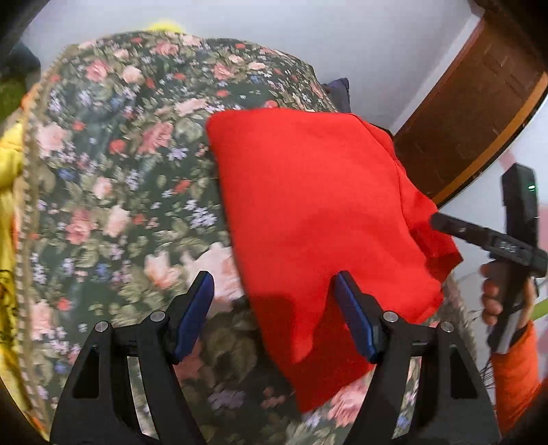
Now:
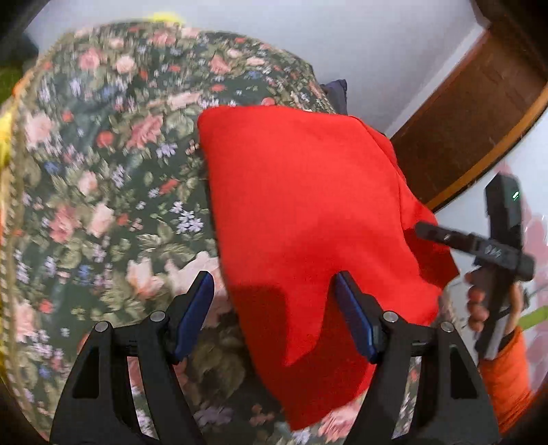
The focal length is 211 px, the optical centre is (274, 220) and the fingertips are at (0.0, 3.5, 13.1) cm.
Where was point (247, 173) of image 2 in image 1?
[253, 176]
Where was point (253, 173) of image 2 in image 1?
[258, 175]
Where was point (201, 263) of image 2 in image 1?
[215, 253]
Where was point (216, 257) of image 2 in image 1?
[229, 247]
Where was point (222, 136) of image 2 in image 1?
[229, 139]
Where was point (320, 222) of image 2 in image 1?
[321, 220]
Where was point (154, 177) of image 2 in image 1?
[167, 179]
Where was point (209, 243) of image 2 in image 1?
[222, 234]
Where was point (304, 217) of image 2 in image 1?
[306, 217]
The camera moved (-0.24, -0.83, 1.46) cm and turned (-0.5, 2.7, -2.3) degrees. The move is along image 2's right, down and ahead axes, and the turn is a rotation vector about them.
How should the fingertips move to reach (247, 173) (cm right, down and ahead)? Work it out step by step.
Match in image 1: (253, 176)
Lens distortion: small
With the camera's turn undone = (253, 176) rotated by (0.5, -2.7, 2.3) degrees = (245, 173)
Shift in x = 245 − 247 = -2 px, too small to triangulate
Depth by eye ≈ 13.2 cm
Right of the camera = (x − centre x) × depth ÷ focal length = (247 − 274) × 13.2 ÷ 211 = -1.7 cm
Down from the camera = (y − centre y) × depth ÷ focal length = (173 − 220) × 13.2 ÷ 211 = -2.9 cm
From the fingertips = (right, down, depth) − fingertips = (-1.7, -2.9, 13.2) − (0.0, 3.5, 13.1) = (-1.7, -6.4, 0.1) cm
Between the fingers? no
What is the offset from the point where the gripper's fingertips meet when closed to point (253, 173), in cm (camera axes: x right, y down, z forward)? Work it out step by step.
Match in image 1: (258, 175)
Lens distortion: small
With the camera's turn undone = (258, 175) rotated by (0.5, -2.7, 2.3) degrees = (250, 172)
Shift in x = 250 − 253 = -3 px, too small to triangulate
Depth by eye ≈ 13.1 cm
Right of the camera = (x − centre x) × depth ÷ focal length = (253 − 274) × 13.1 ÷ 211 = -1.3 cm
Down from the camera = (y − centre y) × depth ÷ focal length = (173 − 220) × 13.1 ÷ 211 = -2.9 cm
From the fingertips = (right, down, depth) − fingertips = (-1.3, -2.9, 13.1) − (0.0, 3.5, 13.1) = (-1.3, -6.4, 0.0) cm
Between the fingers? no
